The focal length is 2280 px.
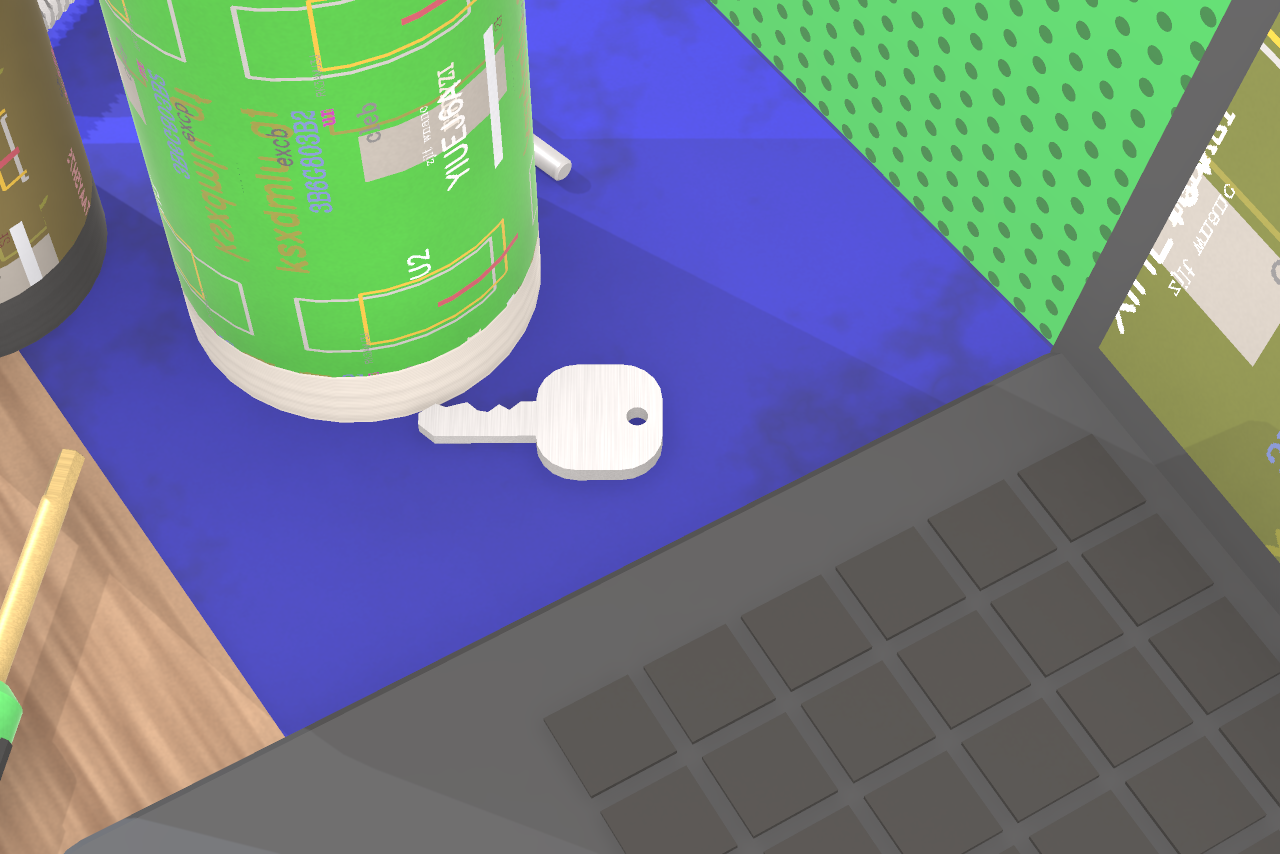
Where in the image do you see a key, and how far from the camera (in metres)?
[570, 422], 0.419 metres

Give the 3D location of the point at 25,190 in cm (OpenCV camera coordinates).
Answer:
(-10.9, -4.2, 40.4)

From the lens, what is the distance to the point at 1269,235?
36.2cm

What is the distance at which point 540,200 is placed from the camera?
452 millimetres

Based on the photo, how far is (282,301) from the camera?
1.288 ft

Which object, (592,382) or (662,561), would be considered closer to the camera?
(662,561)

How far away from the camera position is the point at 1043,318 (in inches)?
35.51

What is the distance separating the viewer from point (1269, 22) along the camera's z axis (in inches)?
13.79

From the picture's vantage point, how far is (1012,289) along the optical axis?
911mm

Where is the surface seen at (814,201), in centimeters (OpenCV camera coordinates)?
(3.5, -4.5, 45.1)

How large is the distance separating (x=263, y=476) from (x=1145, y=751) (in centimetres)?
16.4

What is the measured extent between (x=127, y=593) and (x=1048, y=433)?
166 millimetres

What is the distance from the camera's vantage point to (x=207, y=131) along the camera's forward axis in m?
0.36

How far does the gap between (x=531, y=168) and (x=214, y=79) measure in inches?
3.03

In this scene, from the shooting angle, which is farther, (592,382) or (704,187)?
(704,187)

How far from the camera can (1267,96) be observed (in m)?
0.35

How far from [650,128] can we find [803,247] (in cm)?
4.3

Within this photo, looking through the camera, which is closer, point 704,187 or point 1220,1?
point 704,187
